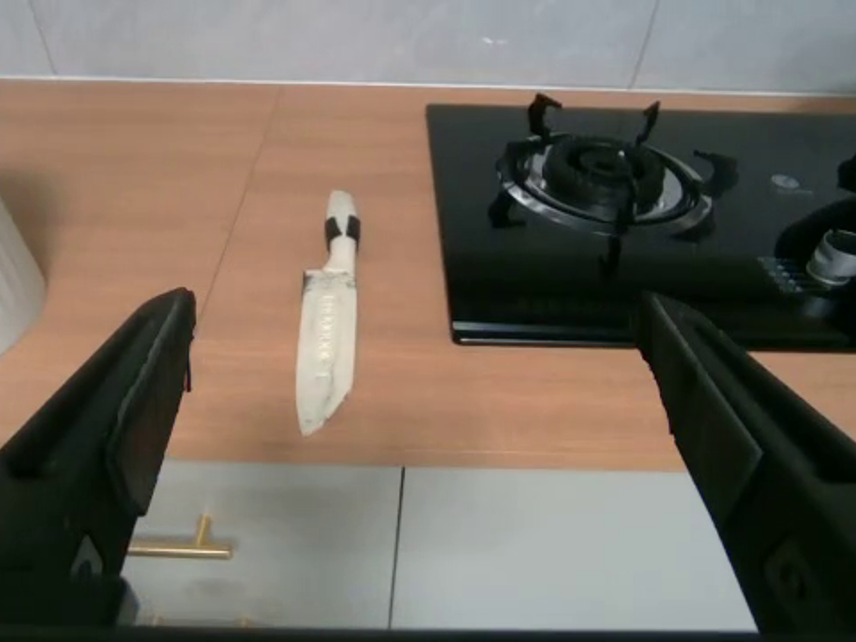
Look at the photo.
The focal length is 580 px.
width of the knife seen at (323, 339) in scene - 4.4 centimetres
